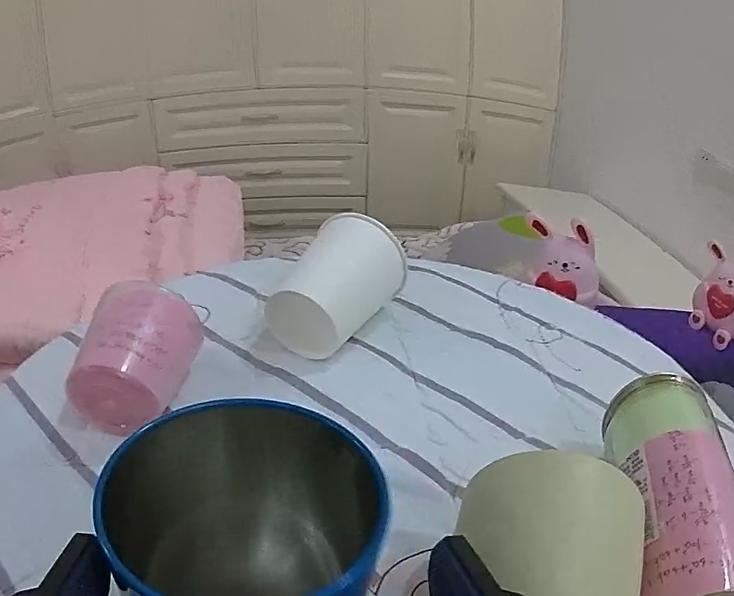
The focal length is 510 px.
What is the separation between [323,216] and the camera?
6.597ft

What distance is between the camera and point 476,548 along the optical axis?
6.01 inches

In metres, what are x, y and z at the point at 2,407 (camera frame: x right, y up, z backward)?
(-0.231, -0.061, -0.258)

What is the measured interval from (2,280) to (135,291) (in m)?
0.709

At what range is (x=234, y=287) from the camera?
398 millimetres

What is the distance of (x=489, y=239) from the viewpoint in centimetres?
127.3

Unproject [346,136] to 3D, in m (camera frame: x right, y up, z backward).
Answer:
(-0.059, 0.620, -1.878)

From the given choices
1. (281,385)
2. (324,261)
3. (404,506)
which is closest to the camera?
(404,506)

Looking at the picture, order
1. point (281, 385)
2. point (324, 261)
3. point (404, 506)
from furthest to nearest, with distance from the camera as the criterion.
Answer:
1. point (324, 261)
2. point (281, 385)
3. point (404, 506)

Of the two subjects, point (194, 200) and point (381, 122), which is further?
point (381, 122)

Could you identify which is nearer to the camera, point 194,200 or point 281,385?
point 281,385

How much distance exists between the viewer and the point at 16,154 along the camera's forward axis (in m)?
1.643

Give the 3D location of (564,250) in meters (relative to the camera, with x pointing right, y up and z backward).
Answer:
(0.259, 0.071, -0.631)

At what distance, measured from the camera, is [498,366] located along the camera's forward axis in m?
0.332

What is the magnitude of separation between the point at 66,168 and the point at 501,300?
1.903 metres

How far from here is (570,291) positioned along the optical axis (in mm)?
631

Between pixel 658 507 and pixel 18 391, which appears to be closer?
pixel 658 507

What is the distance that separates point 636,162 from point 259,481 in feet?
5.668

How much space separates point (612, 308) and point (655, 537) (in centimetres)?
62.9

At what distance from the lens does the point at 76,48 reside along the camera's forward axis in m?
1.519

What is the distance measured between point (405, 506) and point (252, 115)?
70.77 inches

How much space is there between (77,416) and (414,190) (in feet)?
6.150

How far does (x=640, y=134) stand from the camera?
143.4 centimetres
